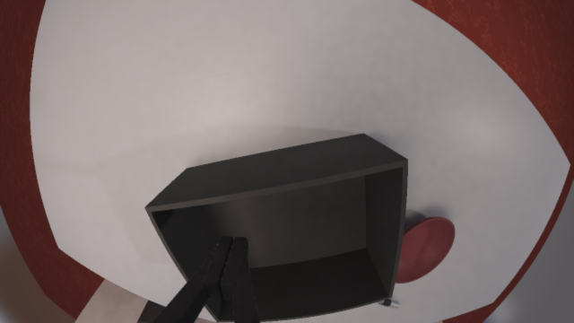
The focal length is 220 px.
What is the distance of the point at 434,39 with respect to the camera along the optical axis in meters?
0.166

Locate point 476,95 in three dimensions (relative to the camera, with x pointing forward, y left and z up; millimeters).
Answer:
(184, -233, 81)

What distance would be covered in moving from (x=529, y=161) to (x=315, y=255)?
1.414ft

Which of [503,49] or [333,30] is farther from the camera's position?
[503,49]

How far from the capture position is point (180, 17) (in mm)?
158

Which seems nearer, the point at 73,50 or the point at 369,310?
the point at 73,50

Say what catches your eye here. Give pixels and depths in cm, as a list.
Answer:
- battery (389,303): 27.5 cm
- bowl (424,248): 24.7 cm
- bin (294,229): 22.8 cm

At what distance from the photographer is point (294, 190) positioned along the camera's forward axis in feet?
0.699

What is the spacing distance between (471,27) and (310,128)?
4.467ft

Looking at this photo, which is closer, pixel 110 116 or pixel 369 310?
pixel 110 116

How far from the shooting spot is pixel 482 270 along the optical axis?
0.297m

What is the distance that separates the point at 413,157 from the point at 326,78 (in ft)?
0.418

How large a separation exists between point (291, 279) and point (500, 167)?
1.139 ft

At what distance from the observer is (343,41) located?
6.73 inches

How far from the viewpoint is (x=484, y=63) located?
0.170 meters

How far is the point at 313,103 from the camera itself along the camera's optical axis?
189 mm

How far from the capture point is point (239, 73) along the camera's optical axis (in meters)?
0.179

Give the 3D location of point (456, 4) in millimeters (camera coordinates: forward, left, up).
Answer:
(693, -925, 861)
